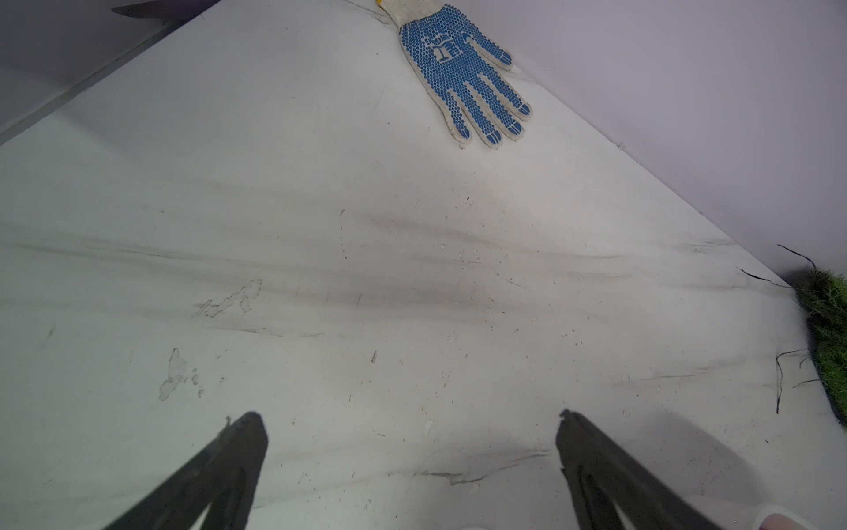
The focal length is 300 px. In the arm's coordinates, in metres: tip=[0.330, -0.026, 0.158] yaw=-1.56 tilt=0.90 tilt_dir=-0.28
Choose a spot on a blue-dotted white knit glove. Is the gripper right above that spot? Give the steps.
Blue-dotted white knit glove: pixel (445, 47)
Spot straight below the gripper: (351, 406)
Gap right in the image ~ 0.080 m
Gap up in the image ~ 0.366 m
Image right, in the arm's axes = (cos(yaw), sin(yaw)) = (cos(-1.56), sin(-1.56)) = (0.011, -1.000)
Image up, in the arm's axes = (-sin(yaw), cos(yaw)) = (1.000, 0.011)
Move = gap right * image right + gap up * image up = 0.080 * (0.011, -1.000) + 0.366 * (1.000, 0.011) = (0.367, -0.076) m
Target = tip + move = (0.330, -0.026) + (0.367, -0.076) = (0.697, -0.102) m
Distance to move = sqrt(0.367**2 + (-0.076)**2) = 0.375 m
Lined up (within 0.02 m)? 0.375 >= 0.02, so no
